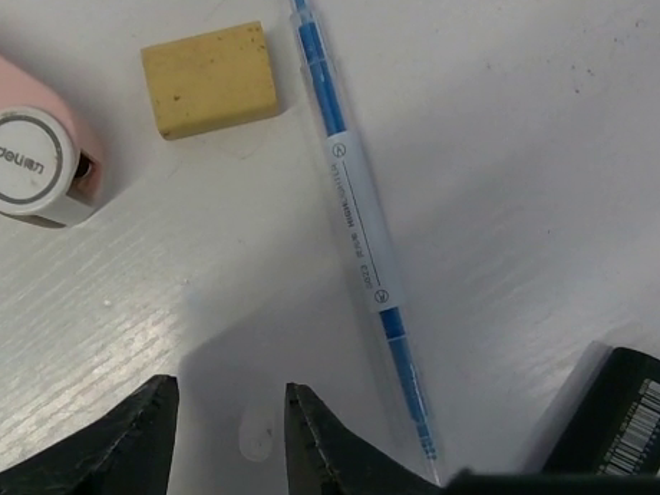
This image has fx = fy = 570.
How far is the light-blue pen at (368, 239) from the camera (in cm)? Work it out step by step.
Physical size ≈ 12.7 cm
Edge pixels: (311, 10), (423, 454)
Apparent size = √((423 − 311)² + (454 − 10)²) = 458 px
Distance = focal length × physical size / apparent size = 570 × 12.7 / 458 = 15.8 cm
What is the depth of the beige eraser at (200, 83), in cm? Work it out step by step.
Physical size ≈ 3.1 cm
Edge pixels: (151, 95), (270, 67)
Apparent size = √((270 − 151)² + (95 − 67)²) = 122 px
Distance = focal length × physical size / apparent size = 570 × 3.1 / 122 = 14.5 cm
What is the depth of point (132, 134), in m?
0.16
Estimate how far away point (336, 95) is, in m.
0.15
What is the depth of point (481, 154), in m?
0.15
